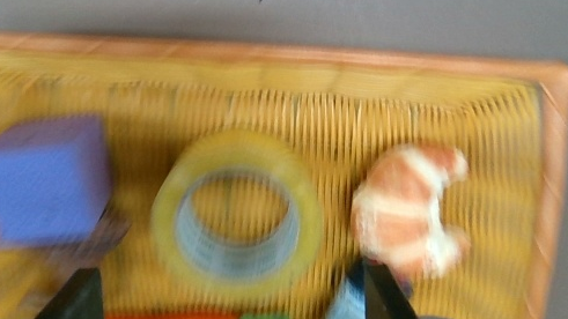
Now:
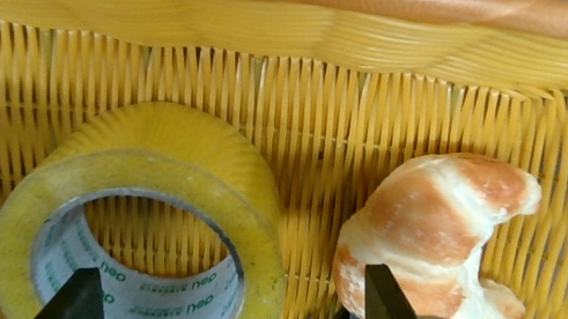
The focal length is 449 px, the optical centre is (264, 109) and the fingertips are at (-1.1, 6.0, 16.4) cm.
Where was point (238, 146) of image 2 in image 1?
[287, 148]
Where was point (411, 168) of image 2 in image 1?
[391, 152]
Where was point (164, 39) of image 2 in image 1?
[241, 86]
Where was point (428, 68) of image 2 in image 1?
[394, 94]
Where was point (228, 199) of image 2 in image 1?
[288, 173]
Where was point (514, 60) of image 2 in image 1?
[436, 86]
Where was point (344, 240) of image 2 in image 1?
[356, 200]
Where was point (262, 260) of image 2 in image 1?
[308, 208]
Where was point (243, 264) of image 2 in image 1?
[298, 211]
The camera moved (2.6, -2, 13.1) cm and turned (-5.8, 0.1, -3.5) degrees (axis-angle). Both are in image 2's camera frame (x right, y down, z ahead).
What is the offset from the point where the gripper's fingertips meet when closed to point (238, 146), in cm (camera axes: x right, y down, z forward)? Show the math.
Same point in image 1: (287, 148)
Lens distortion: small
Without the rotation = (287, 148) rotated by (5.8, -0.1, 3.5) degrees = (285, 104)
Shift in x = 285 - 238 = 47 px
Pixels from centre = 285 - 264 = 21 px
Depth = (focal length · move right - pixels from centre · move ahead) / shift = (449 · 2.6 - 21 · 13.1) / 47 = (1167.4 - 275.1) / 47 = 892.3 / 47 = 19.0 cm
Right of the camera = (x - centre x) · depth / focal length = (238 - 264) · 19.0 / 449 = -1.1 cm
Down from the camera = (y - centre y) · depth / focal length = (146 - 109) · 19.0 / 449 = 1.6 cm
Offset = (right, down, depth) - fingertips = (-1.1, 1.6, 19.0) - (-1.1, 6.0, 16.4) = (0.0, -4.4, 2.6) cm
Between the fingers? no
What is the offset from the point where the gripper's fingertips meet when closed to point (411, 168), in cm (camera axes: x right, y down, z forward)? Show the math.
Same point in image 1: (391, 152)
Lens distortion: small
Without the rotation = (391, 152) rotated by (5.8, -0.1, 3.5) degrees = (388, 114)
Shift in y = 114 - 168 = -54 px
Pixels from centre = 114 - 109 = 5 px
Depth = (focal length · move down - pixels from centre · move ahead) / shift = (449 · (-2) - 5 · 13.1) / (-54) = (-898 - 65.5) / (-54) = -963.5 / (-54) = 17.8 cm
Right of the camera = (x - centre x) · depth / focal length = (411 - 264) · 17.8 / 449 = 5.8 cm
Down from the camera = (y - centre y) · depth / focal length = (168 - 109) · 17.8 / 449 = 2.3 cm
Offset = (right, down, depth) - fingertips = (5.8, 2.3, 17.8) - (-1.1, 6.0, 16.4) = (6.9, -3.7, 1.4) cm
Between the fingers? no
